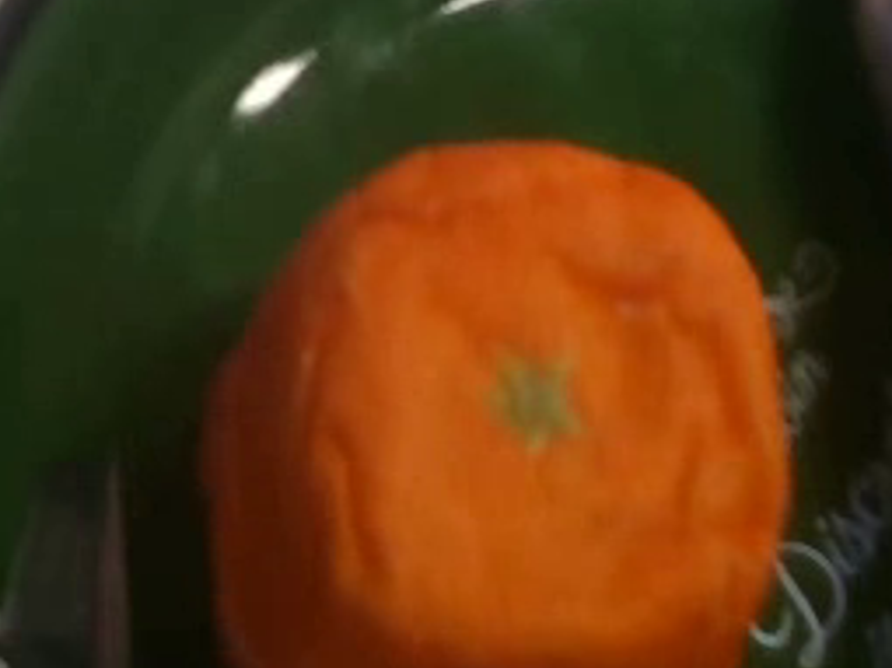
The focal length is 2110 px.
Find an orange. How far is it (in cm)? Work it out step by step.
Position in the image: (505, 459)
Edges: (204, 468), (792, 468)
Apparent span = 792 - 204 = 588 px
Real span ≈ 5.9 cm
Depth = focal length * real span / apparent span = 2110 * 5.9 / 588 = 21.2 cm
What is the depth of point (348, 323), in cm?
20.2
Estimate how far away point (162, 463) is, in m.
0.237
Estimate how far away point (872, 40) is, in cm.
26.1
